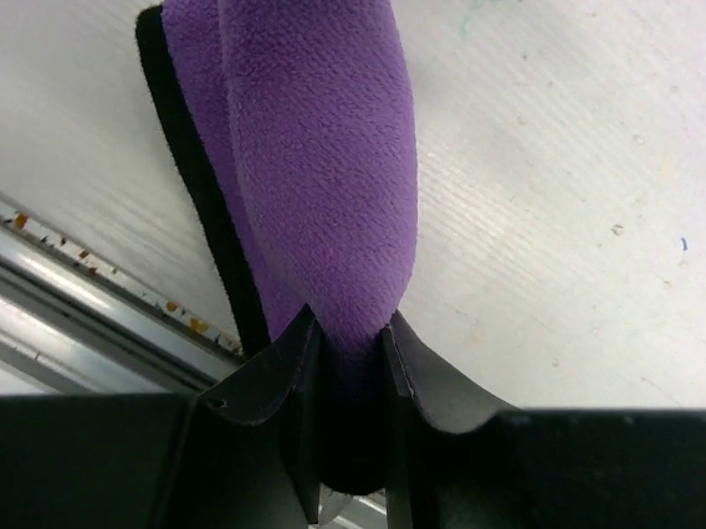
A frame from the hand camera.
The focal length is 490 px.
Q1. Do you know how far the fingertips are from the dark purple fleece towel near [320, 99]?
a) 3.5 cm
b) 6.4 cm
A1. b

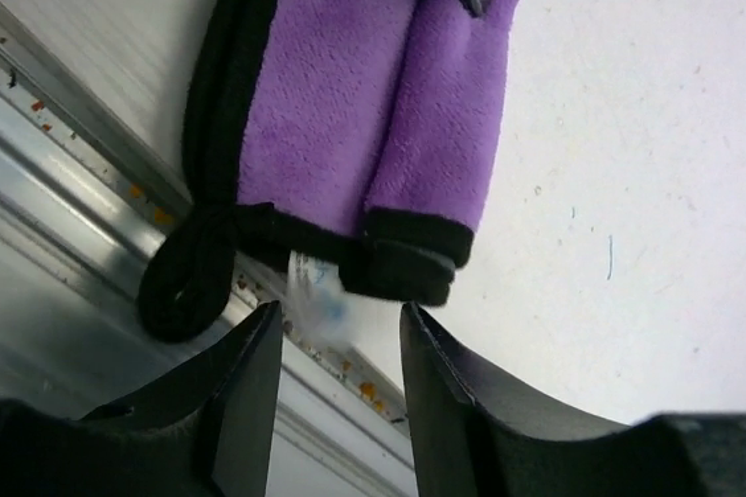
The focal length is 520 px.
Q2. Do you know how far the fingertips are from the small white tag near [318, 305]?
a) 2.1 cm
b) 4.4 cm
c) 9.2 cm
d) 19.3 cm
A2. a

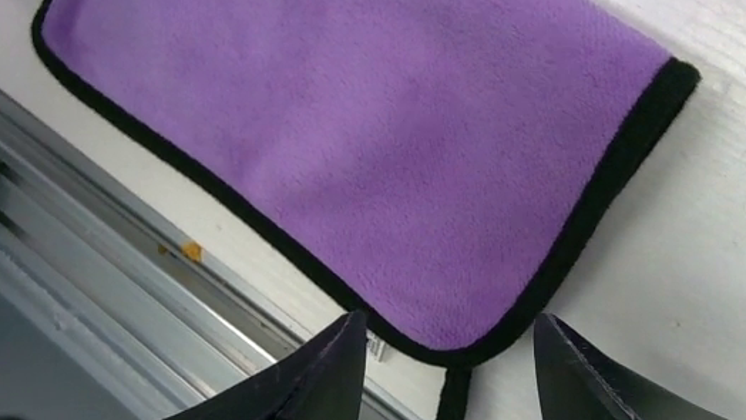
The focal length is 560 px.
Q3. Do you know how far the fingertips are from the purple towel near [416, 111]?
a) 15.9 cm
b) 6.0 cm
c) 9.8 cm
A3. c

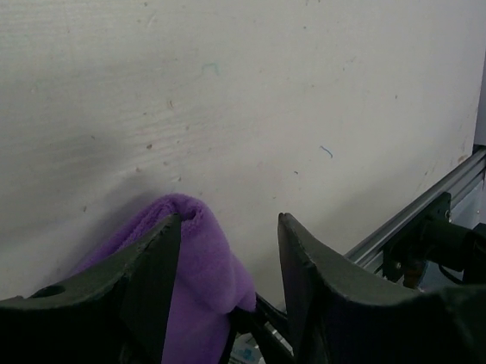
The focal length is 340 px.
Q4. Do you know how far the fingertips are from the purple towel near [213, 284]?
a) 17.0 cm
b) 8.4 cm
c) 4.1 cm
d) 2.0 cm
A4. b

